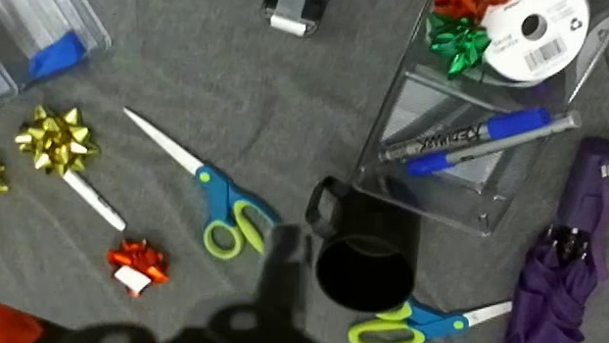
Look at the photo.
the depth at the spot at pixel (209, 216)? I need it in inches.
~28.2in
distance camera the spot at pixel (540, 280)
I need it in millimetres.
~634mm
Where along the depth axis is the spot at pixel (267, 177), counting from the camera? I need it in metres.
~0.681m
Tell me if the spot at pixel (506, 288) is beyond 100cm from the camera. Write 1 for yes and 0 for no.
0
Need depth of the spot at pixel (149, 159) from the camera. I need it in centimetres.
~69.8cm
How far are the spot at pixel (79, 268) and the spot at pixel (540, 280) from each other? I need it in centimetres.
~48.1cm
